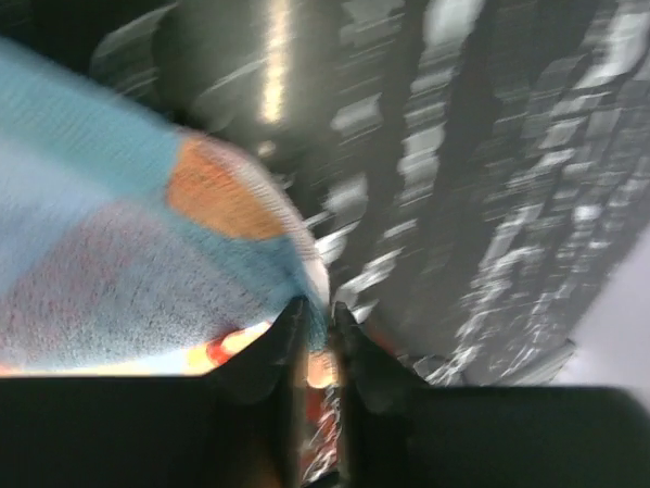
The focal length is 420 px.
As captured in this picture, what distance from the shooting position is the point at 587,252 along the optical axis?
369 millimetres

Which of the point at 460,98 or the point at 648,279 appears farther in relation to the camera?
the point at 648,279

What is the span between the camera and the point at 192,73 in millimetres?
116

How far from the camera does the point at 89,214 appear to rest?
0.402 ft

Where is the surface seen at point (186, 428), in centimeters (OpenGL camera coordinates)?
(-1.1, -1.4, -3.2)

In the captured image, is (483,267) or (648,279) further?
(648,279)

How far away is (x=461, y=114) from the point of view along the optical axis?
181mm

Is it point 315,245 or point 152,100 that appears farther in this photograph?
point 315,245

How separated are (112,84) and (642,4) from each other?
0.235 m

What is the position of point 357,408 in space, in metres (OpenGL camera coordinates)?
(0.005, -0.025, -0.065)

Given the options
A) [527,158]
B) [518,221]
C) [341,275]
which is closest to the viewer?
[341,275]

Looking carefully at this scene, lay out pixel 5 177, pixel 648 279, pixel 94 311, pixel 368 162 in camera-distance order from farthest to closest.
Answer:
pixel 648 279
pixel 368 162
pixel 94 311
pixel 5 177

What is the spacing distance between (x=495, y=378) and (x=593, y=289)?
0.143 meters

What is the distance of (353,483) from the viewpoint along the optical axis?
0.074m

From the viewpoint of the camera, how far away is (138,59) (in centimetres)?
10.8

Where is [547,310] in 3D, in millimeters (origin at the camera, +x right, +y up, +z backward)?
(217, -65, -409)

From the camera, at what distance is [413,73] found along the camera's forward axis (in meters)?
0.155

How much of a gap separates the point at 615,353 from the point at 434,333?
0.409 m

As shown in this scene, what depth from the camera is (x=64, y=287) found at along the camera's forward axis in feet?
0.423

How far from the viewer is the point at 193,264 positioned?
5.61 inches

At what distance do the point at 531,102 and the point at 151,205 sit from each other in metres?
0.176

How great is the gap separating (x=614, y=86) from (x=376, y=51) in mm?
166

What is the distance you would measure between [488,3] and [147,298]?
0.524 feet
